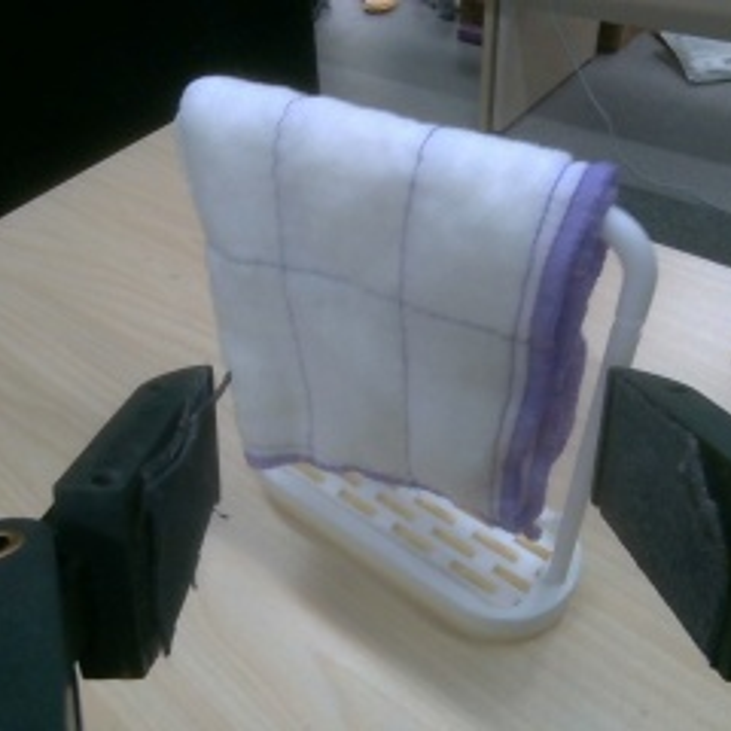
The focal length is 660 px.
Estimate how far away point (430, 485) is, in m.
0.236
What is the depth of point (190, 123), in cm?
20.3
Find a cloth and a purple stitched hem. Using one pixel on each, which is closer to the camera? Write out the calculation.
Cloth: pixel (406, 251), depth ≈ 17.6 cm
Purple stitched hem: pixel (577, 251), depth ≈ 15.2 cm
Depths: 15.2 < 17.6
Answer: purple stitched hem
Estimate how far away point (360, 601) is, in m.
0.292
